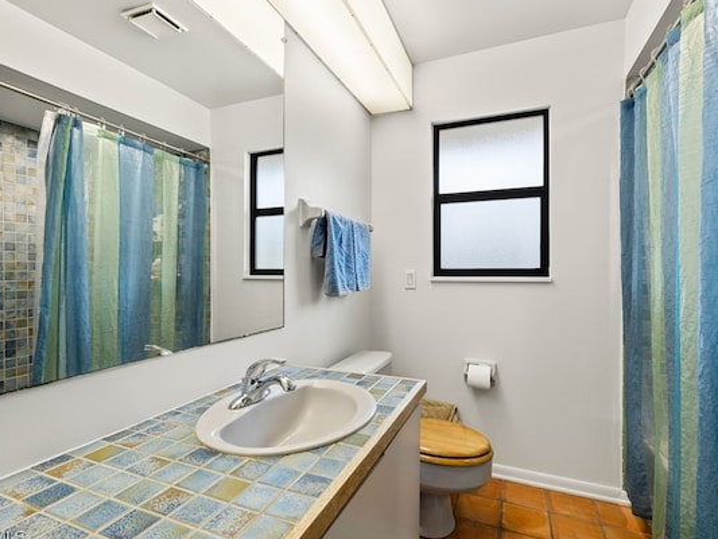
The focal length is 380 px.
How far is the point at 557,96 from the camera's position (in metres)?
1.99

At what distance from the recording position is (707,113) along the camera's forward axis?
1.00 meters

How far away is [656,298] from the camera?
142cm

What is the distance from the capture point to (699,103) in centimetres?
107

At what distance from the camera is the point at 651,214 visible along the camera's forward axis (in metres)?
1.46

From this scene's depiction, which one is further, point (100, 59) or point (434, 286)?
point (434, 286)

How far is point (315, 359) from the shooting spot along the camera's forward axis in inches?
69.8

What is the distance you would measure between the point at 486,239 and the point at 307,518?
1914mm

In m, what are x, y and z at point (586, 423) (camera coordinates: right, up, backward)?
(1.19, -0.80, -1.95)

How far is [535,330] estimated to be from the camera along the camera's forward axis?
2.03 meters

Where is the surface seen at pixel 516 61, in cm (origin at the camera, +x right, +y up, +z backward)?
(88, 116, -207)

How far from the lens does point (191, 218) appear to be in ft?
3.56

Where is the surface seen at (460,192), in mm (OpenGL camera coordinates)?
(612, 469, -2262)

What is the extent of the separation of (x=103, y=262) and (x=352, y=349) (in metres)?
1.49

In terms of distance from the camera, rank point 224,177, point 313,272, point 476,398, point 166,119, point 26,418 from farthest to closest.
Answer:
point 476,398 → point 313,272 → point 224,177 → point 166,119 → point 26,418

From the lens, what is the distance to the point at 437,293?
2245mm

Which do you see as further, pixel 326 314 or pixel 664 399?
pixel 326 314

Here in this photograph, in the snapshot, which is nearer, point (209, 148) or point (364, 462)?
point (364, 462)

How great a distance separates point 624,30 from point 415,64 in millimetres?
1076

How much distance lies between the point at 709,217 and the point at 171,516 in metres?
1.39

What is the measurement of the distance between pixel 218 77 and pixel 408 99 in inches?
51.9

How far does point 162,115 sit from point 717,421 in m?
1.66

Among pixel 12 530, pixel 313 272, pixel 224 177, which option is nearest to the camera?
pixel 12 530
